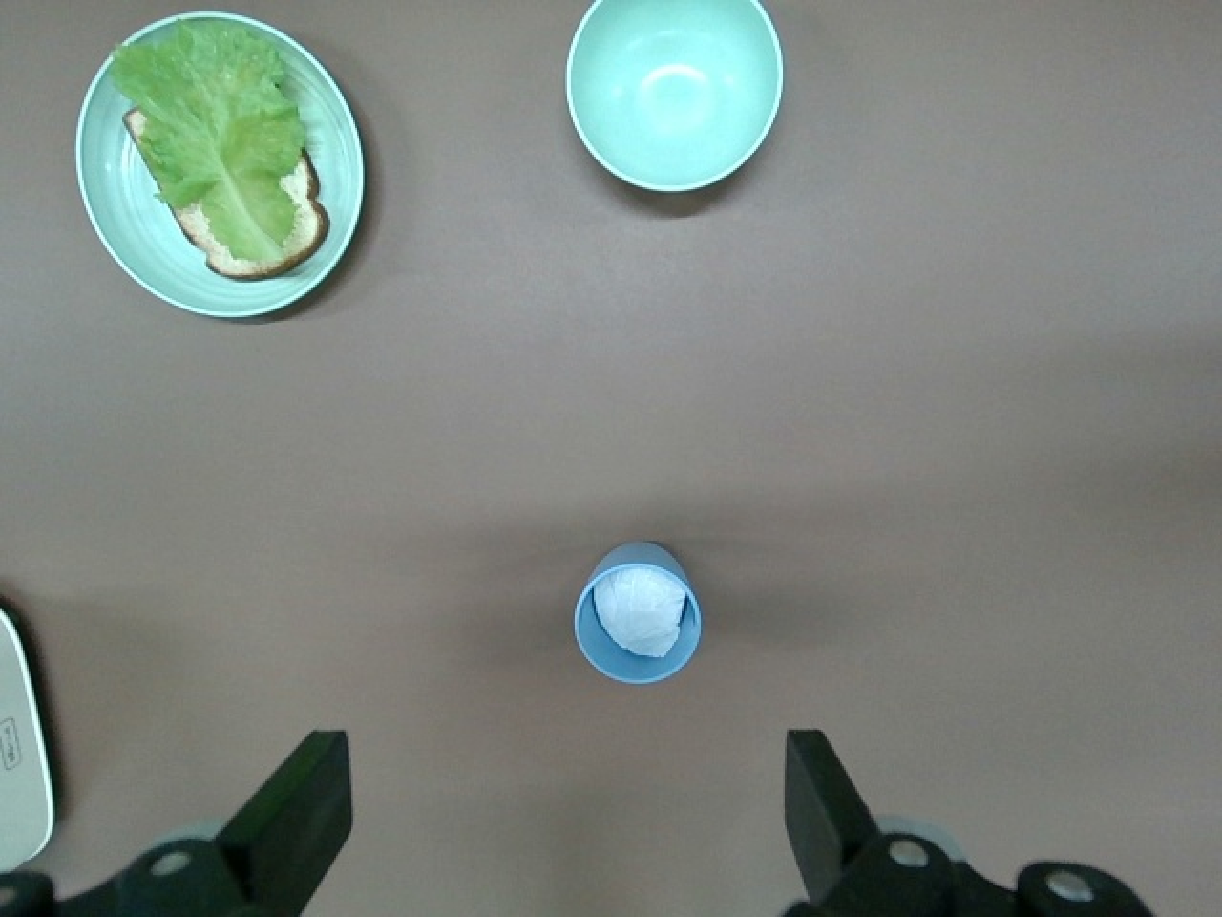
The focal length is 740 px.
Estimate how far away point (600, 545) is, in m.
0.555
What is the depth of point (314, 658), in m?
0.578
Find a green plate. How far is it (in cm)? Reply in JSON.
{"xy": [138, 230], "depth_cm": 51.8}
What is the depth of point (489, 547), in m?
0.558
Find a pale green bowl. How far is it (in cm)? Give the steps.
Pixel: (673, 85)
Edge pixels: (568, 95), (779, 95)
Size in the image = 779 - 568 = 211 px
Physical size ≈ 13.4 cm
Distance = focal length · physical size / size in the image = 740 · 13.4 / 211 = 47.0 cm
